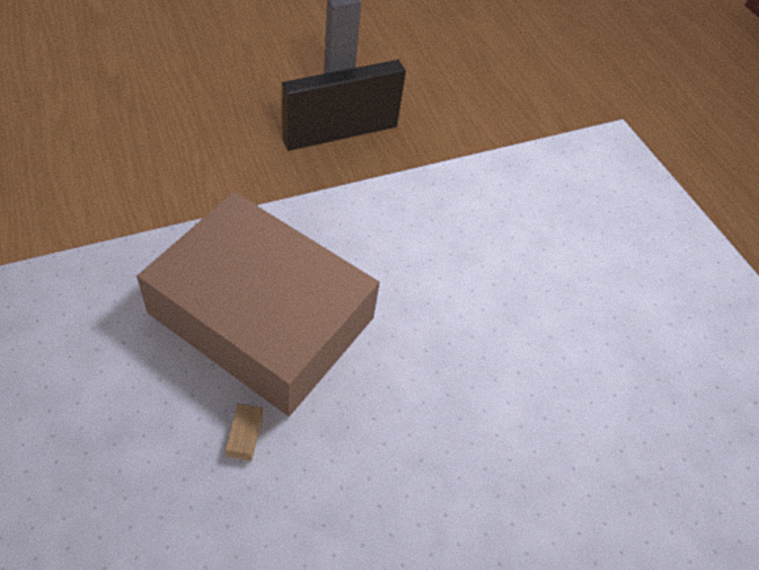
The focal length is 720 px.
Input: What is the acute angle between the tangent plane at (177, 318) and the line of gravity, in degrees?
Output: 0
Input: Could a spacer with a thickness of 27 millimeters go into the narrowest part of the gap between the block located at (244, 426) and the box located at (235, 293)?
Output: no
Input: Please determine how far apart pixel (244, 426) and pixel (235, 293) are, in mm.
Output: 151
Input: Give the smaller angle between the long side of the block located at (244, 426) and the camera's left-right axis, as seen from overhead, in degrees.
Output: 83
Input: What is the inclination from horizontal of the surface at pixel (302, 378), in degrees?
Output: 89
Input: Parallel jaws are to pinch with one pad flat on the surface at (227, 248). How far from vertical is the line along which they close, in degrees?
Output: 0
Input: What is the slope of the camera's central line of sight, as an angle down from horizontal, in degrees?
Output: 54
